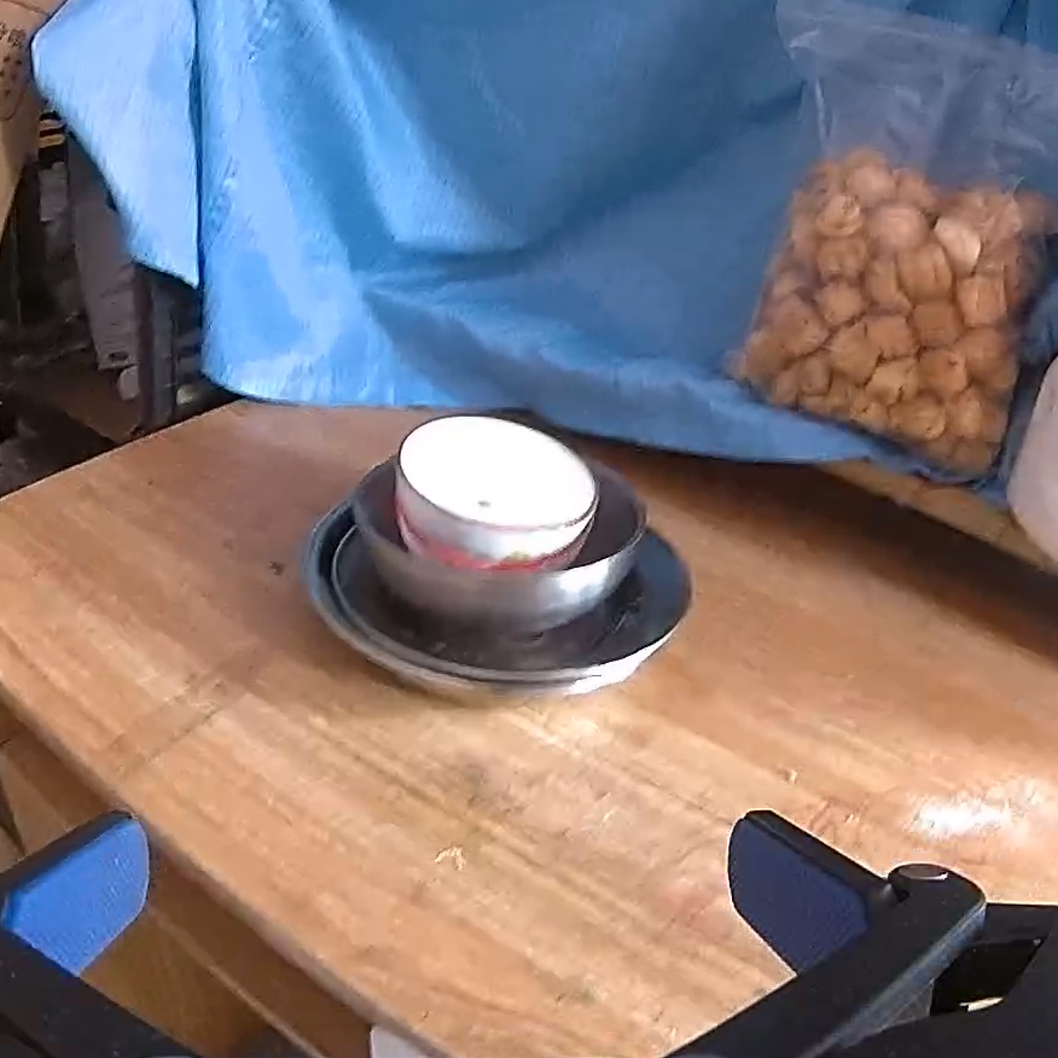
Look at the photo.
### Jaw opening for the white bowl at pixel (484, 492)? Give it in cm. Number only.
8.9

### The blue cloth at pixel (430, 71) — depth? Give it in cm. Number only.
51.1

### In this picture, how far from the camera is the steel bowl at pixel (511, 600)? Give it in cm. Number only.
35.7

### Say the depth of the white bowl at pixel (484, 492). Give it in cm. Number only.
37.5

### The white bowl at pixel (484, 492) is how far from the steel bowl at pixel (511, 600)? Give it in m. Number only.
0.050

